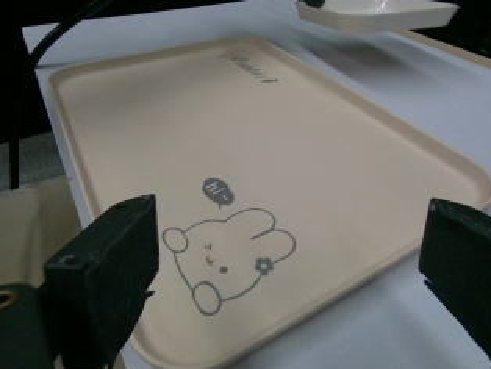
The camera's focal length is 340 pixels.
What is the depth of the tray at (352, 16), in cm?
39.6
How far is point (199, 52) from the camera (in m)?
0.44
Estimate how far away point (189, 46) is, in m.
0.43
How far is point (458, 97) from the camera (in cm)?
36.5
